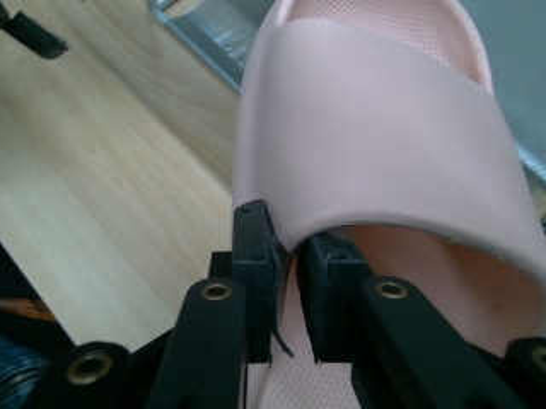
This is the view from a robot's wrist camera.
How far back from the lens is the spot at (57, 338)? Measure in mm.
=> approx. 396 millimeters
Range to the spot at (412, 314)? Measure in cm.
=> approx. 6.2 centimeters
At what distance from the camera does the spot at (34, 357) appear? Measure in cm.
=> approx. 36.5 centimeters
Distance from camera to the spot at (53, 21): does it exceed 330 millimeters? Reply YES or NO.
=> YES
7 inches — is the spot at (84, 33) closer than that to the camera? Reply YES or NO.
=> NO
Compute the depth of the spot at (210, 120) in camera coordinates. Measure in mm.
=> approx. 403 millimeters
